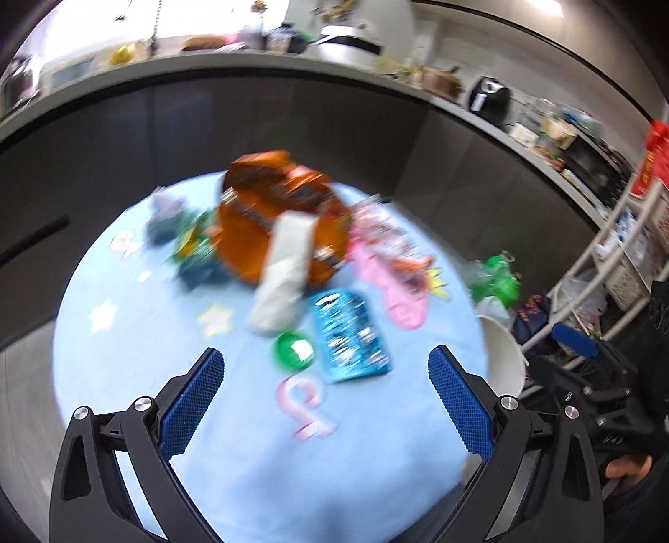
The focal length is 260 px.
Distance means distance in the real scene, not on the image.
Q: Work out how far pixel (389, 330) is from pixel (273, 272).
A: Close to 141 millimetres.
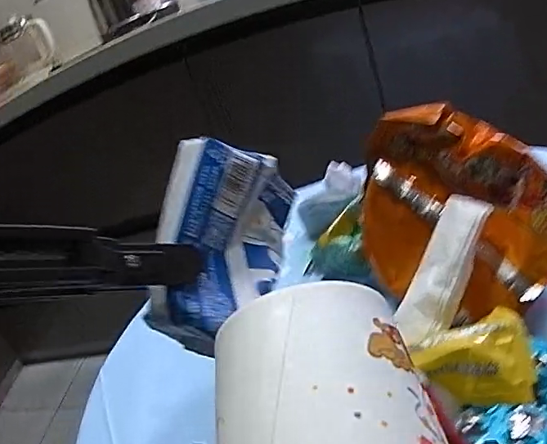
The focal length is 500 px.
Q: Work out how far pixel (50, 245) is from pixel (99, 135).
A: Close to 982 millimetres.
